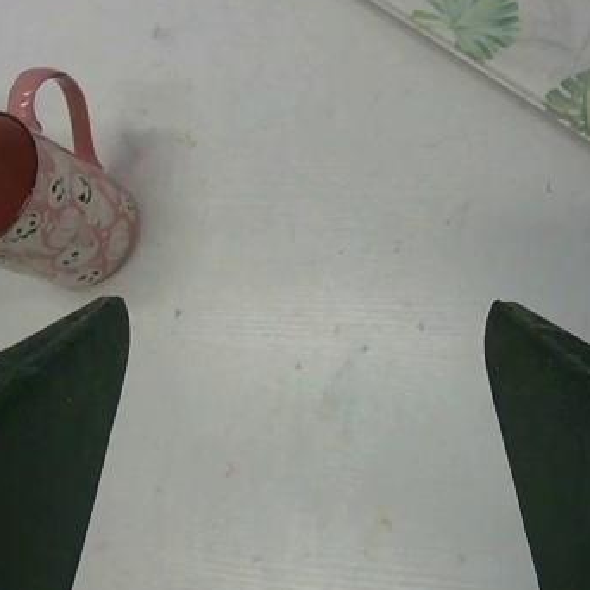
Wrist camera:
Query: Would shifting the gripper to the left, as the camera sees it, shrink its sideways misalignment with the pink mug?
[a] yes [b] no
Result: [a]
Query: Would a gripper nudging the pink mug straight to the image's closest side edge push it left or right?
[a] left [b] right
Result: [a]
